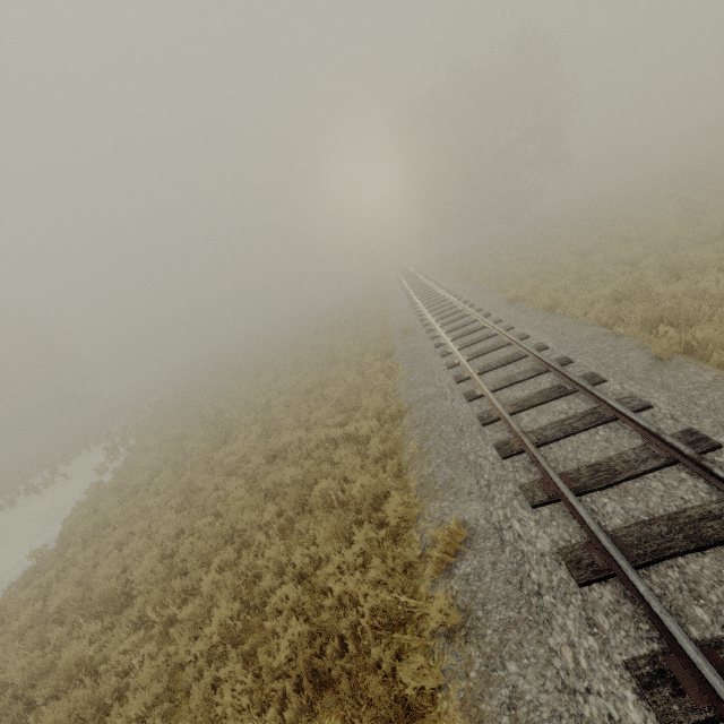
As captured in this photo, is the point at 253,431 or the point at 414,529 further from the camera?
the point at 253,431

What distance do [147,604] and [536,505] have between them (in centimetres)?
734

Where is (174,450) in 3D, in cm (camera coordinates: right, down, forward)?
(-834, 396, 1612)

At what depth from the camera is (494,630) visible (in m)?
3.99

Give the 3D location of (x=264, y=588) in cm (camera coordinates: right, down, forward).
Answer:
(-175, 405, 646)

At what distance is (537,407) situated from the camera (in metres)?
7.18

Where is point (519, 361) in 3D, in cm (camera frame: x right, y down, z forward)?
(409, -1, 938)

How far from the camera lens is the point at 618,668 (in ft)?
10.4

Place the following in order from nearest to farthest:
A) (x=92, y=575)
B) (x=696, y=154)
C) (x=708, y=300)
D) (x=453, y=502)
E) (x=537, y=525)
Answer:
(x=537, y=525) → (x=453, y=502) → (x=708, y=300) → (x=92, y=575) → (x=696, y=154)

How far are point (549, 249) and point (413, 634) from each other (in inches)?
892

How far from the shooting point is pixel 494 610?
13.7ft

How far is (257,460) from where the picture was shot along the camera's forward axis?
1131cm

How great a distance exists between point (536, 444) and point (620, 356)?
349 cm

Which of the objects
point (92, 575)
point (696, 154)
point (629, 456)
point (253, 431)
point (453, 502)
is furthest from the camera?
point (696, 154)

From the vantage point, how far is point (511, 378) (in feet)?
28.2

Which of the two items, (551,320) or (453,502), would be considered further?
(551,320)

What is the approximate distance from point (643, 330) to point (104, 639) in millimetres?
13479

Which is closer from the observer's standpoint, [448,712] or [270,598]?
[448,712]

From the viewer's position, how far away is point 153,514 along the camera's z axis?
11430mm
